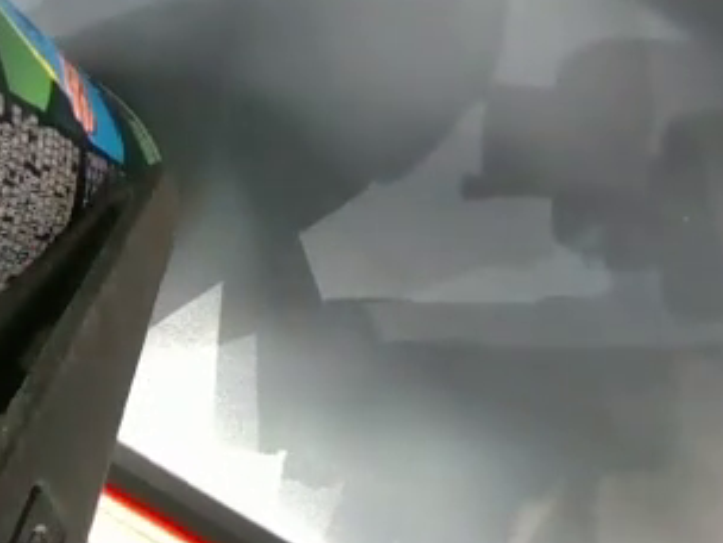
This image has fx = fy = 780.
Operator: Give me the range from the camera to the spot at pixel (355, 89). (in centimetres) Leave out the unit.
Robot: 16.4
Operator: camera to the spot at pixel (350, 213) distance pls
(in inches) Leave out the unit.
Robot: 6.4
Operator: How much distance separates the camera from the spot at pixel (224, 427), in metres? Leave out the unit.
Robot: 0.158
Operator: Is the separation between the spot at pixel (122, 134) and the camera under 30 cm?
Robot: Yes
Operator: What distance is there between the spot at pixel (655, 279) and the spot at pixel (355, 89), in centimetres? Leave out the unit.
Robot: 7.5
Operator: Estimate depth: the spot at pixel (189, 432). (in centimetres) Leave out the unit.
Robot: 15.9
